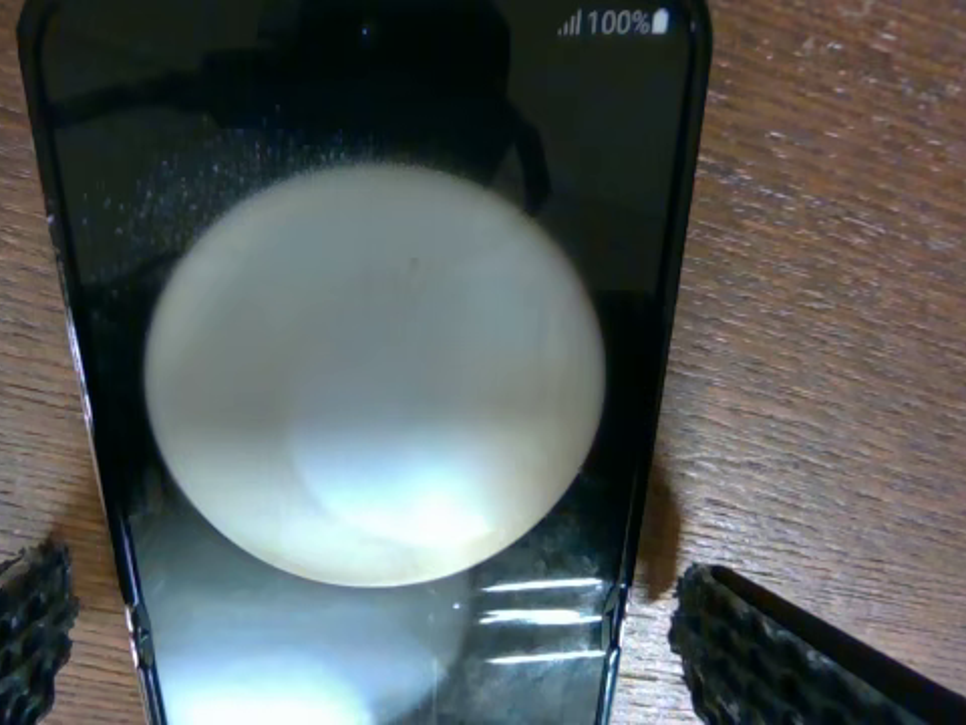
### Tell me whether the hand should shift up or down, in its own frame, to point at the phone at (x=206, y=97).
It's up in the gripper's frame.

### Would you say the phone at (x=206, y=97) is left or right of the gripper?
Left, judging by the image.

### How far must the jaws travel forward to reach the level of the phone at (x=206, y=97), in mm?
Roughly 9 millimeters.

